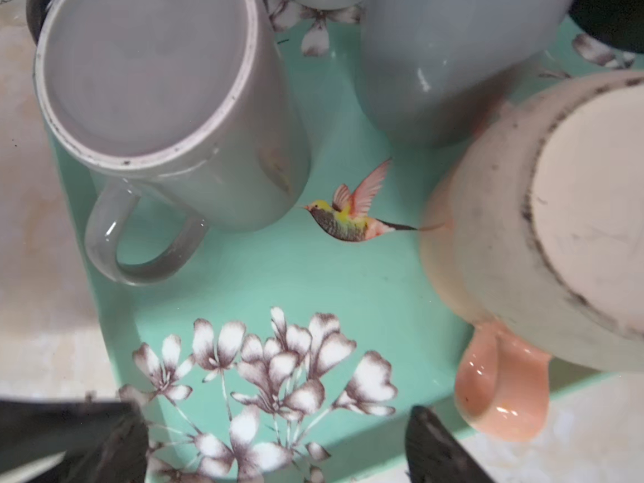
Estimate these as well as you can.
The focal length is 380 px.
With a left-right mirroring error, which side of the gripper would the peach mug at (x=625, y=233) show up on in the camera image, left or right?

left

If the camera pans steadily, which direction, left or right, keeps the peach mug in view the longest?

right

